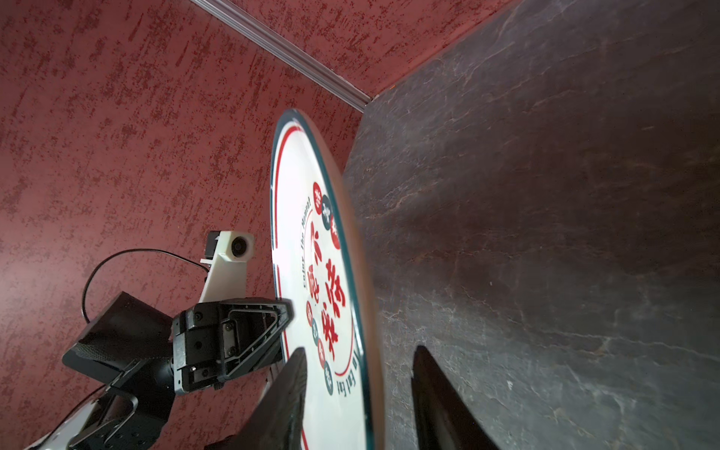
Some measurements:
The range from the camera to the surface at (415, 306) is 32.3 cm.
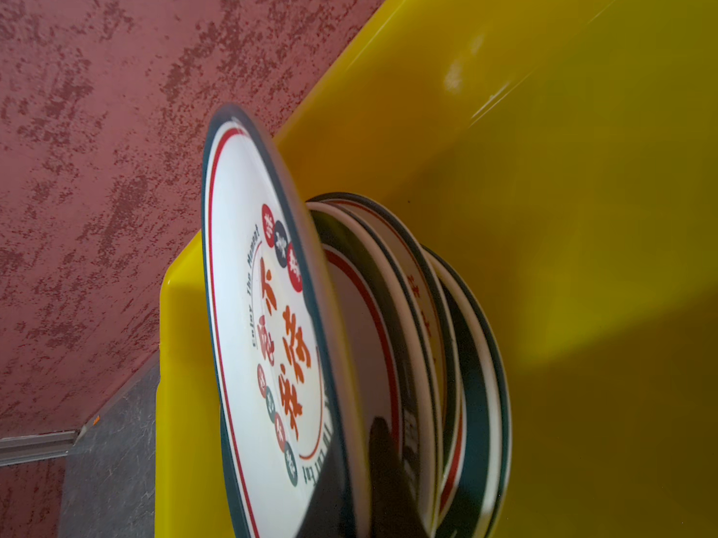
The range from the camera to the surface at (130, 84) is 20.9 cm.
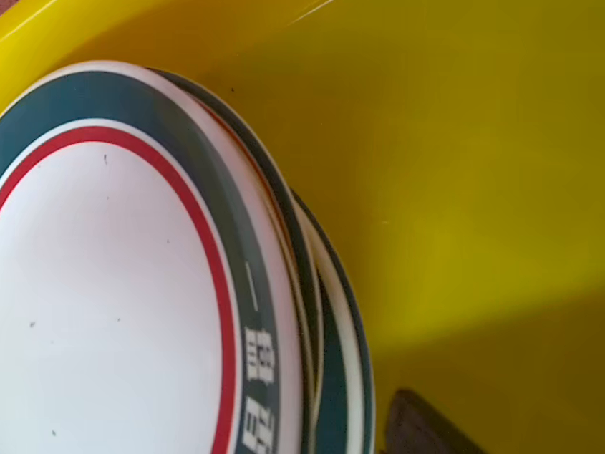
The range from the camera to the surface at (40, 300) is 17.5 cm.
